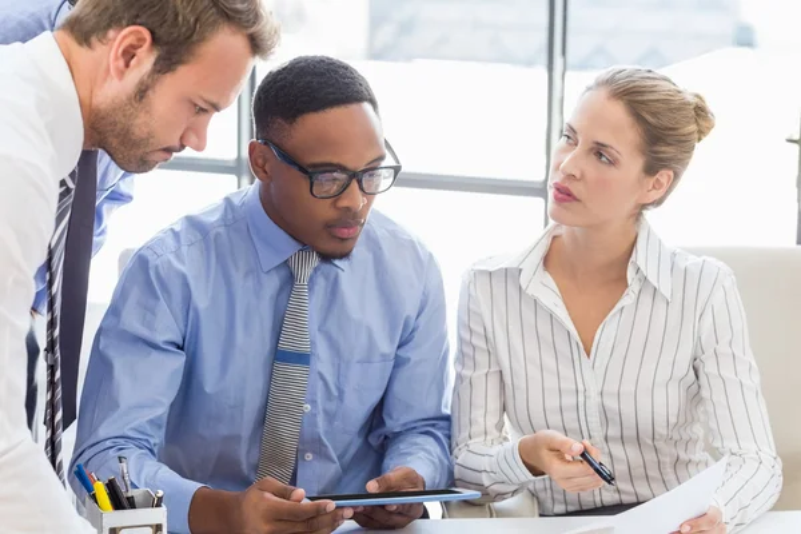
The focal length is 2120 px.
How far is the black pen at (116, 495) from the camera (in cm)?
200.8
